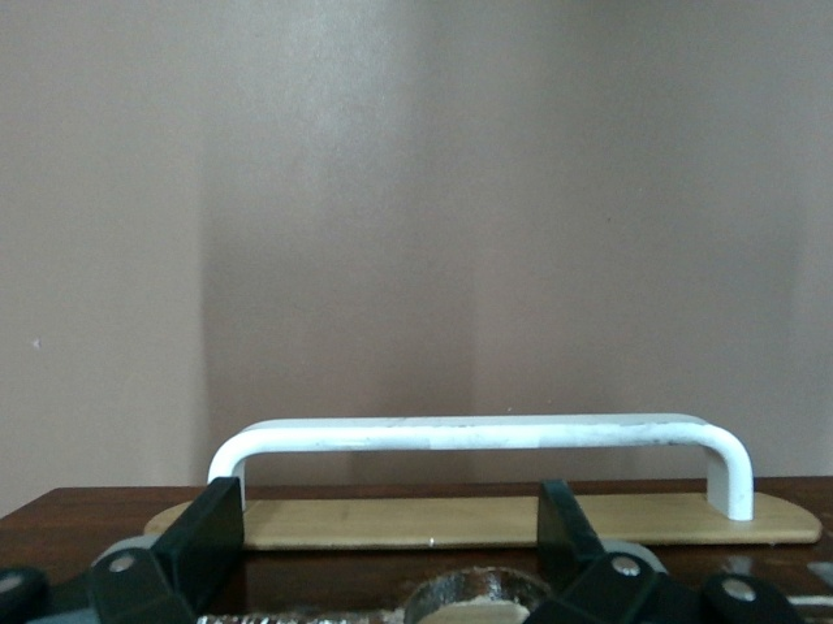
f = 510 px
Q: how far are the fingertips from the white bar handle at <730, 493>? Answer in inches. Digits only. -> 4.5
